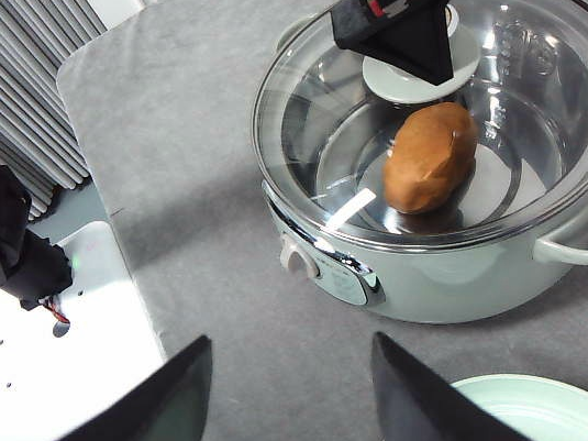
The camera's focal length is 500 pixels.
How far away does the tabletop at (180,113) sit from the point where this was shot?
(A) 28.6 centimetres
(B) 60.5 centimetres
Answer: (B) 60.5 centimetres
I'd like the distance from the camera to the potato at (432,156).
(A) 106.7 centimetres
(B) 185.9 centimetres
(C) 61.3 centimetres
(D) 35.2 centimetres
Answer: (D) 35.2 centimetres
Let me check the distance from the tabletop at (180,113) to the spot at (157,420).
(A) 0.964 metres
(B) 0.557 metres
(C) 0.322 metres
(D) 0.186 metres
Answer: (B) 0.557 metres
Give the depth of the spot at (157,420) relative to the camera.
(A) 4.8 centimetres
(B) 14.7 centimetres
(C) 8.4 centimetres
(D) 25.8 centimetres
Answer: (C) 8.4 centimetres
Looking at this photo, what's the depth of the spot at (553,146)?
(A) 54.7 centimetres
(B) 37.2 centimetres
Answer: (B) 37.2 centimetres
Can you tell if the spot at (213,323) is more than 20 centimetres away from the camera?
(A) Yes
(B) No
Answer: (A) Yes
